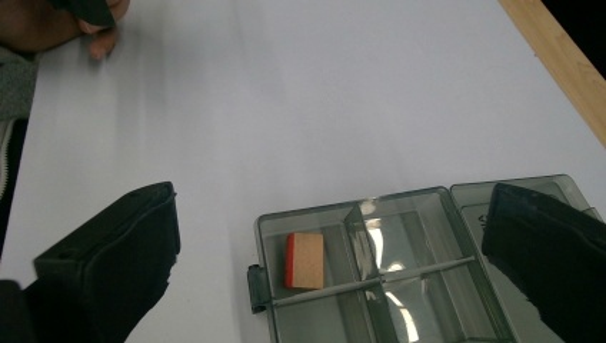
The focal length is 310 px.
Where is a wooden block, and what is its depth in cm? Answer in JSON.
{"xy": [303, 276], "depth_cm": 19.9}
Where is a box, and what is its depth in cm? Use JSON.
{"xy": [415, 289], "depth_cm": 21.8}
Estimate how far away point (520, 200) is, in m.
0.07
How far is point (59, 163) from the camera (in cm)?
22.8
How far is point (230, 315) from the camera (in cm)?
19.8
